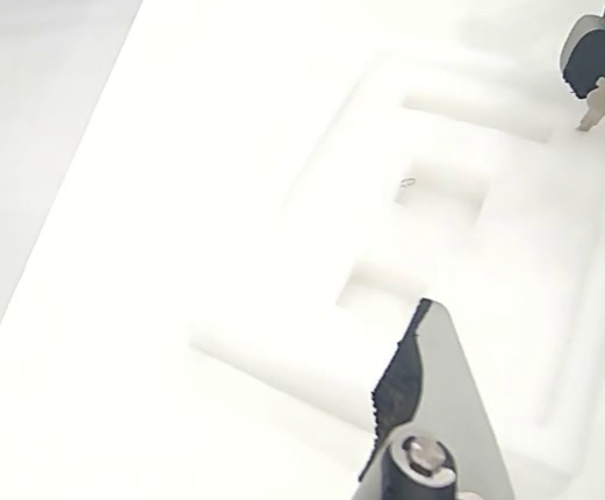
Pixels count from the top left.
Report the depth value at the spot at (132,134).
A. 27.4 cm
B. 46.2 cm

B

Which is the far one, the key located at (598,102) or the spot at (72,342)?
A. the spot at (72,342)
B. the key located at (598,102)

B

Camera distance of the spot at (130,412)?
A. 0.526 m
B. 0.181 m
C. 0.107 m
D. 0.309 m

D

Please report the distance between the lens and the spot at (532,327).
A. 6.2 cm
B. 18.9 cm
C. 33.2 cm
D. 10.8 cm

C

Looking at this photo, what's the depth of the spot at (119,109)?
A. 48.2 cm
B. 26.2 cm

A

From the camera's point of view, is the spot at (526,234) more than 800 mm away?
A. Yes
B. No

B

